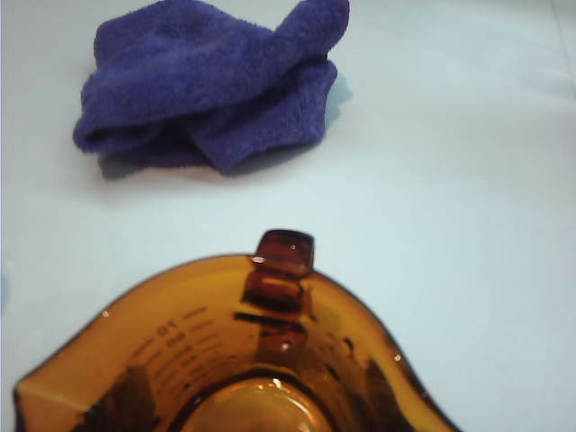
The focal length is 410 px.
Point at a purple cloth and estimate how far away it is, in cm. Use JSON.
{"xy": [194, 85], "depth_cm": 18.6}
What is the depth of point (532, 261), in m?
0.187
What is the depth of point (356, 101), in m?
0.258
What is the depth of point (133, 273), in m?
0.174
